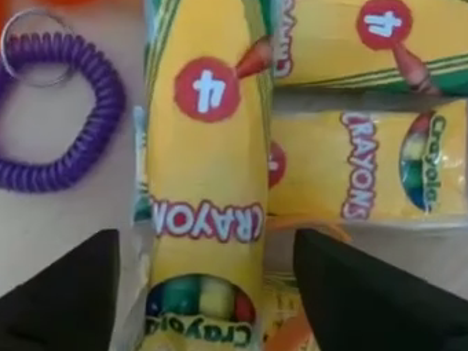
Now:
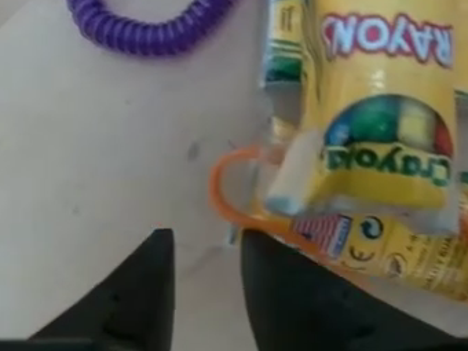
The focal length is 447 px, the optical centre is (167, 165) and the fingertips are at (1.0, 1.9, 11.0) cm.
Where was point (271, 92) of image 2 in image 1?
[140, 231]
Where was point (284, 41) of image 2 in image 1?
[147, 186]
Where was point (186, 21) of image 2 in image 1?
[66, 163]
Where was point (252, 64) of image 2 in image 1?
[127, 199]
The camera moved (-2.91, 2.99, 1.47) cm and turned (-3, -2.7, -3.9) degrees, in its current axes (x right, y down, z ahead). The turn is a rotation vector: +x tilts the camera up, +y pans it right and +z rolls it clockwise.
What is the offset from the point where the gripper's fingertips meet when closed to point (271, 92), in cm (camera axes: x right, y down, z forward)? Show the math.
Same point in image 1: (140, 231)
Lens distortion: small
With the camera's turn undone = (140, 231) rotated by (3, 2.7, 3.9) degrees = (158, 206)
Disparity in y = 206 − 92 = 114 px
Pixels from centre = 206 − 165 = 41 px
Depth = (focal length × move down − pixels from centre × move ahead) ÷ disparity = (447 × 2.99 − 41 × 1.47) ÷ 114 = (1336.53 − 60.27) ÷ 114 = 1276.26 ÷ 114 = 11.2 cm
Right of the camera = (x − centre x) × depth ÷ focal length = (271 − 167) × 11.2 ÷ 447 = 2.6 cm
Down from the camera = (y − centre y) × depth ÷ focal length = (92 − 165) × 11.2 ÷ 447 = -1.8 cm
Offset = (right, down, depth) − fingertips = (2.6, -1.8, 11.2) − (1.0, 1.9, 11.0) = (1.6, -3.7, 0.2) cm
Is that point where the fingertips would close? no
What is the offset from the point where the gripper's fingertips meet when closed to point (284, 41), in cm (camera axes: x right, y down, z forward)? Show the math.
Same point in image 1: (147, 186)
Lens distortion: small
With the camera's turn undone = (147, 186) rotated by (3, 2.7, 3.9) degrees = (167, 162)
Disparity in y = 162 − 41 = 121 px
Pixels from centre = 162 − 165 = -3 px
Depth = (focal length × move down − pixels from centre × move ahead) ÷ disparity = (447 × 2.99 − (-3) × 1.47) ÷ 121 = (1336.53 − (-4.41)) ÷ 121 = 1340.94 ÷ 121 = 11.1 cm
Right of the camera = (x − centre x) × depth ÷ focal length = (284 − 167) × 11.1 ÷ 447 = 2.9 cm
Down from the camera = (y − centre y) × depth ÷ focal length = (41 − 165) × 11.1 ÷ 447 = -3.1 cm
Offset = (right, down, depth) − fingertips = (2.9, -3.1, 11.1) − (1.0, 1.9, 11.0) = (1.9, -5.0, 0.1) cm
Is that point where the fingertips would close? no
